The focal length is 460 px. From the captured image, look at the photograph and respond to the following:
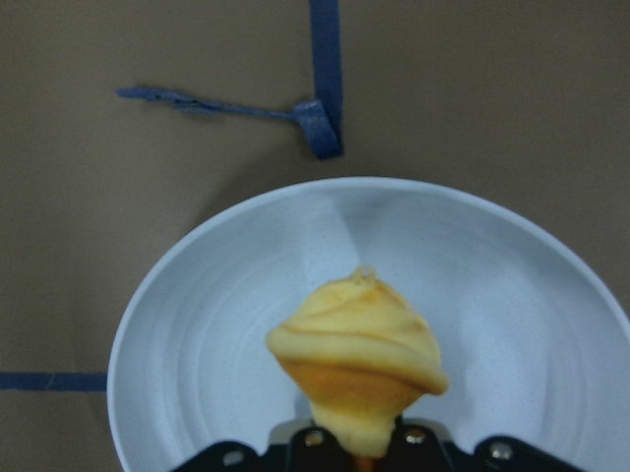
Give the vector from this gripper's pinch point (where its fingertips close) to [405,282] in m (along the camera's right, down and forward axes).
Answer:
(0.023, -0.040, 0.018)

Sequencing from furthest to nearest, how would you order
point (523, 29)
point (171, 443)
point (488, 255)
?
1. point (171, 443)
2. point (488, 255)
3. point (523, 29)

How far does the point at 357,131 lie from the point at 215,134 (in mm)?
53

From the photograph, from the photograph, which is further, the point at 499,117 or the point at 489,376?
the point at 489,376

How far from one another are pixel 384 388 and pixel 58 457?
19.5 cm

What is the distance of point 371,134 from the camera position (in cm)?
16.5

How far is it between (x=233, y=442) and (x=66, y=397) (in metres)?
0.147

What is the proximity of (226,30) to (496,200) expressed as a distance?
0.373ft

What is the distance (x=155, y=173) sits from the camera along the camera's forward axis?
179 mm

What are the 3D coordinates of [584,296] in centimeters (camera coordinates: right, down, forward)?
(9.9, 2.2, 16.8)

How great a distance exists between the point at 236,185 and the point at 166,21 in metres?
0.063

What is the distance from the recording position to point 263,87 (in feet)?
0.540

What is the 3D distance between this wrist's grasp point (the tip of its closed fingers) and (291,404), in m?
0.046

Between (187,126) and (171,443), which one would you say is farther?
(171,443)

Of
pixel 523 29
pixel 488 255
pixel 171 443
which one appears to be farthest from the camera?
pixel 171 443

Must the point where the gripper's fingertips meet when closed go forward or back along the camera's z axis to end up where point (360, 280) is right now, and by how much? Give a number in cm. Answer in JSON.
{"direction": "back", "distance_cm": 1.9}

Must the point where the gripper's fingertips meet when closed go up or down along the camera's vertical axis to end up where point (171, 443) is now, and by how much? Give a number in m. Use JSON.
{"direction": "down", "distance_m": 0.032}

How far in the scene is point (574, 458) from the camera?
0.570ft

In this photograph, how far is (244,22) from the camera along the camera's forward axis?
0.159 metres

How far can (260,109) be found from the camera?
16.7 centimetres

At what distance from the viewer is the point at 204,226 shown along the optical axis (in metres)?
0.167

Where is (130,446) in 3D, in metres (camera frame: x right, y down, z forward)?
(-0.075, 0.085, 0.185)

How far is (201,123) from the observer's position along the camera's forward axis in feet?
0.561

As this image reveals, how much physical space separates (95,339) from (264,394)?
8.0 cm

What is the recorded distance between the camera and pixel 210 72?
0.543 ft

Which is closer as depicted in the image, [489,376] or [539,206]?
[539,206]

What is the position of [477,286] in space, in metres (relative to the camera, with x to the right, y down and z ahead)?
(0.062, 0.019, 0.176)
